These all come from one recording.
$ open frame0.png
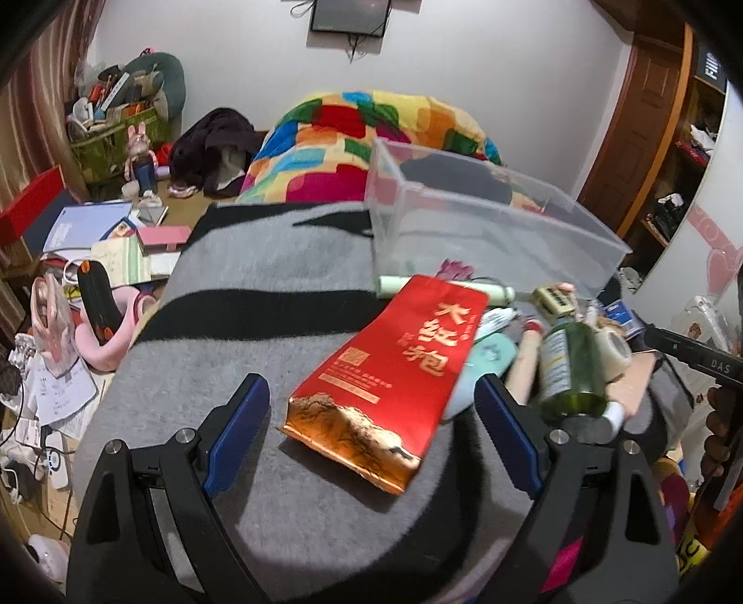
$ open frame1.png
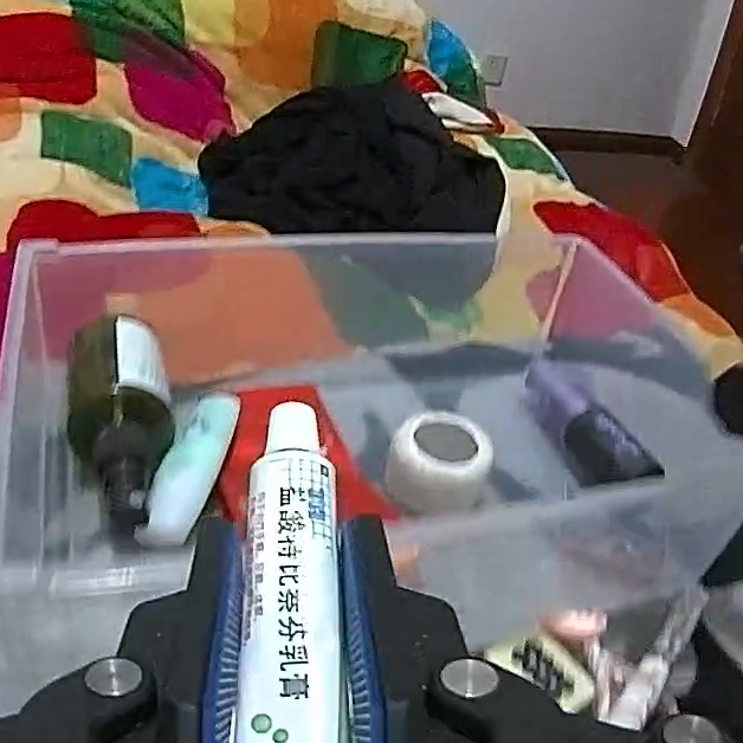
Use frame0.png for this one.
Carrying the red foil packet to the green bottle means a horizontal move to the right in the frame.
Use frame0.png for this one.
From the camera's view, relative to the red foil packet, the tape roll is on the right.
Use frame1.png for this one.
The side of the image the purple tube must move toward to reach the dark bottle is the left.
